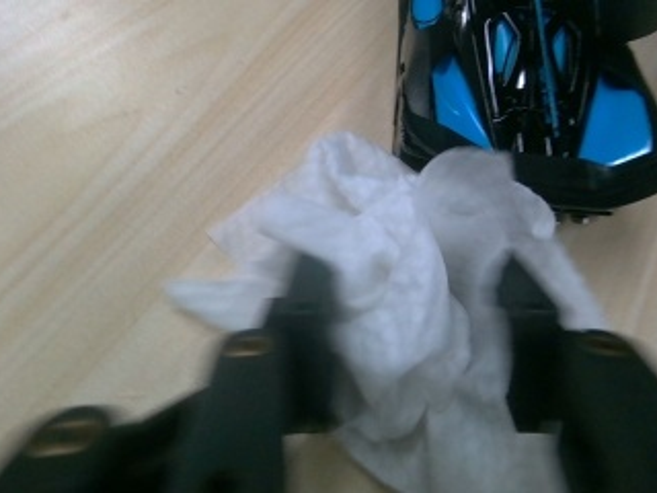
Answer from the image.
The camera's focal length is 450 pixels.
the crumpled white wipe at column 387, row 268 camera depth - 8.8 centimeters
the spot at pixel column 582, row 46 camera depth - 11.2 centimeters
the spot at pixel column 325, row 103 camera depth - 14.2 centimeters
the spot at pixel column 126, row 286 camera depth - 11.7 centimeters
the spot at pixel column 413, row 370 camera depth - 8.4 centimeters
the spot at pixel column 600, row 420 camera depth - 5.0 centimeters
